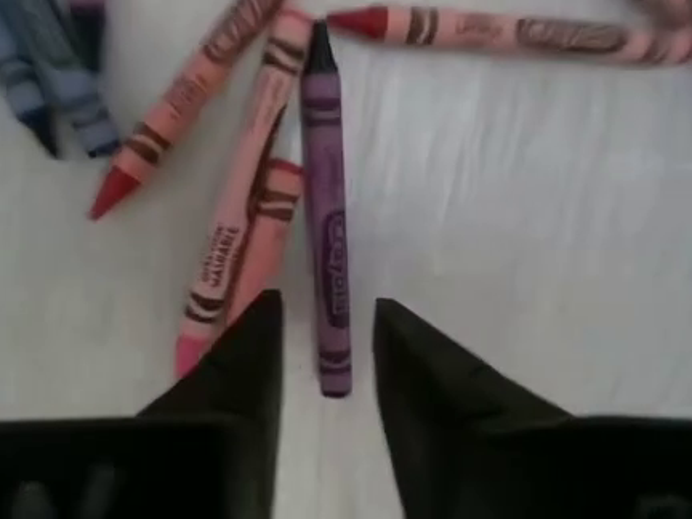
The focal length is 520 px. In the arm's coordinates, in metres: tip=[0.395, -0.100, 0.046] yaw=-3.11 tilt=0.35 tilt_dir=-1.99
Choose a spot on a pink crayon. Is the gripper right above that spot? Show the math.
Pink crayon: pixel (241, 217)
Where the gripper would land: (316, 306)
Gap right in the picture ≈ -0.018 m
Gap up in the picture ≈ 0.022 m
Picture right, in the arm's axes = (cos(yaw), sin(yaw)) = (cos(-3.11), sin(-3.11)) = (-1.000, -0.032)
Picture up, in the arm's axes = (-sin(yaw), cos(yaw)) = (0.032, -1.000)
Move = gap right × picture right + gap up × picture up = -0.018 × (-1.000, -0.032) + 0.022 × (0.032, -1.000) = (0.019, -0.021) m
New position = tip + move = (0.395, -0.100) + (0.019, -0.021) = (0.414, -0.121) m
Length of the move = √(0.019² + (-0.021)²) = 0.028 m
Lined up (within 0.02 m)? 0.028 ≥ 0.02, so no
